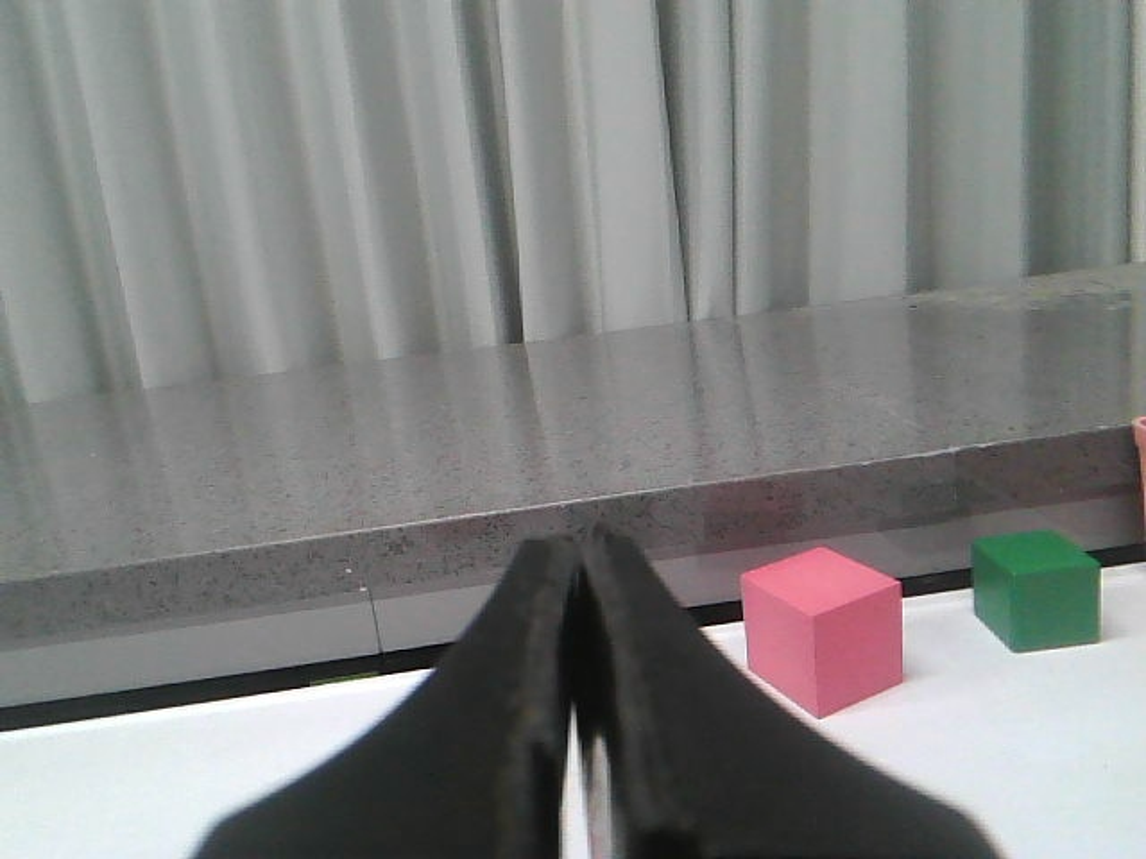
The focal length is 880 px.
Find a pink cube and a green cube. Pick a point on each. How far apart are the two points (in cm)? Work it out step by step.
Pink cube: pixel (821, 612), depth ≈ 45.3 cm
Green cube: pixel (1035, 582), depth ≈ 49.0 cm
Offset across the image ≈ 12.9 cm
Depth offset = 49.0 - 45.3 = 3.7 cm
Distance = √(offset across the image² + depth offset²) = √(12.9² + 3.7²) = 13.4 cm
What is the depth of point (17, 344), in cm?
114.1
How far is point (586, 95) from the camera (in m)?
1.126
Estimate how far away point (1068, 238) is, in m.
1.223
